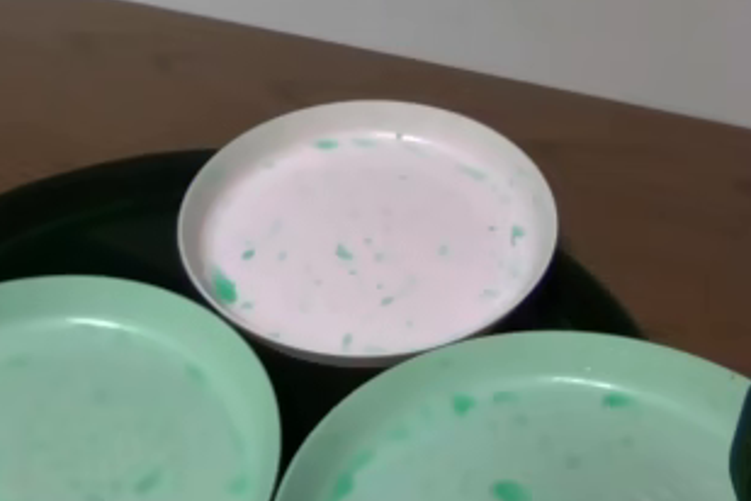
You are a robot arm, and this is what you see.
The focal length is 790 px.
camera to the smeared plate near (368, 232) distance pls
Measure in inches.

15.8 inches.

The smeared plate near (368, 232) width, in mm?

181 millimetres.

